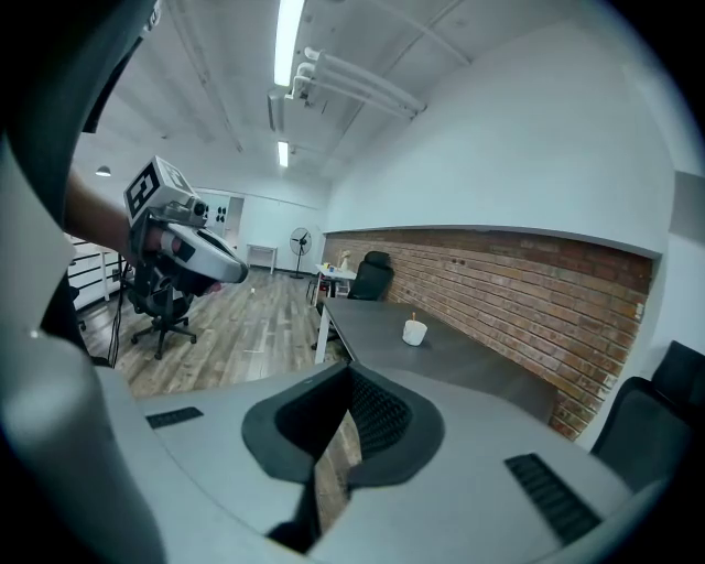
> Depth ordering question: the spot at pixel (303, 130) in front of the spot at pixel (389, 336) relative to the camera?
No
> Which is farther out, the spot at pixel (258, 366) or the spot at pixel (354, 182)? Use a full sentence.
Between the spot at pixel (258, 366) and the spot at pixel (354, 182), the more distant from the lens is the spot at pixel (354, 182).
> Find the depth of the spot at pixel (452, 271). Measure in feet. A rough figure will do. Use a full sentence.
The spot at pixel (452, 271) lies at roughly 3 ft from the camera.
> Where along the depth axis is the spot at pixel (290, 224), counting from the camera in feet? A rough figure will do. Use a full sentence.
The camera is separated from the spot at pixel (290, 224) by 14 ft.
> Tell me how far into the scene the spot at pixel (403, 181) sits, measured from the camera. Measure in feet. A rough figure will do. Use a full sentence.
The camera sees the spot at pixel (403, 181) at a depth of 5 ft.
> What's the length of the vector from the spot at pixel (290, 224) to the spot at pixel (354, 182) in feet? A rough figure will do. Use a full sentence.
The straight-line distance between the spot at pixel (290, 224) and the spot at pixel (354, 182) is 8 ft.
